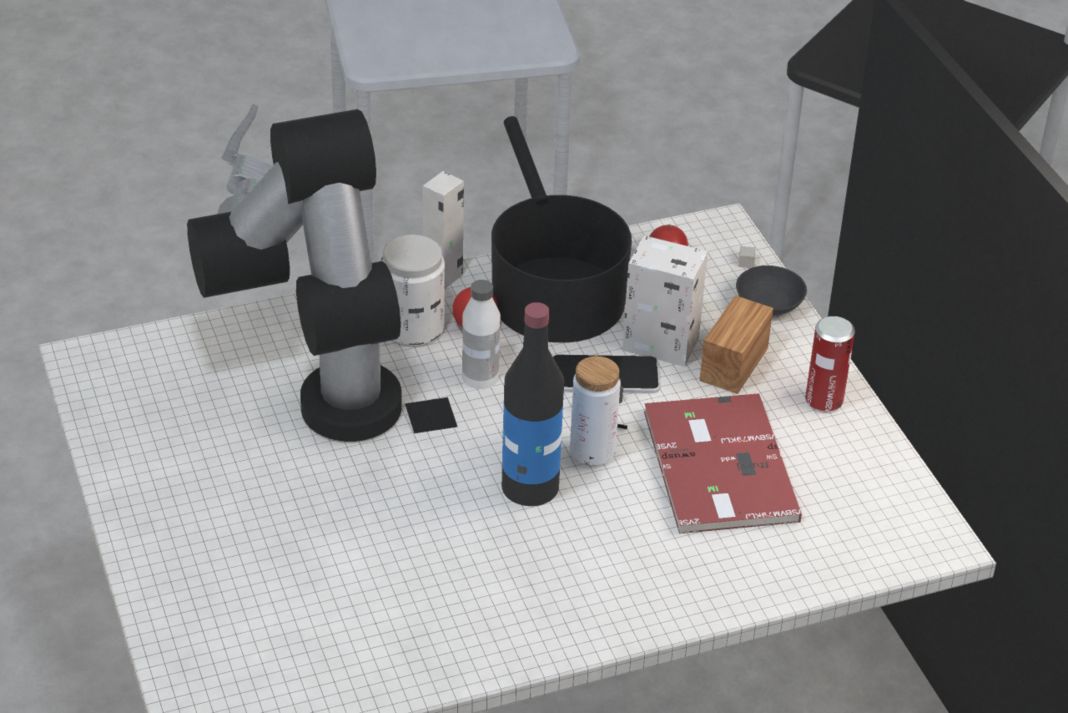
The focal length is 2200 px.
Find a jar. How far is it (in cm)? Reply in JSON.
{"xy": [417, 286], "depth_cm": 303.8}
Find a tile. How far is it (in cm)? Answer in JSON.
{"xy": [430, 415], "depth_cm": 300.2}
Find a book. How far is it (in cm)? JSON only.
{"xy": [721, 463], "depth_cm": 292.6}
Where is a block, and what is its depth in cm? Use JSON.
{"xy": [747, 257], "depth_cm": 325.6}
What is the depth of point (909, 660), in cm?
359.0
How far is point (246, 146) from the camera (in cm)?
462.1
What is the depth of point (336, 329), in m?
2.842
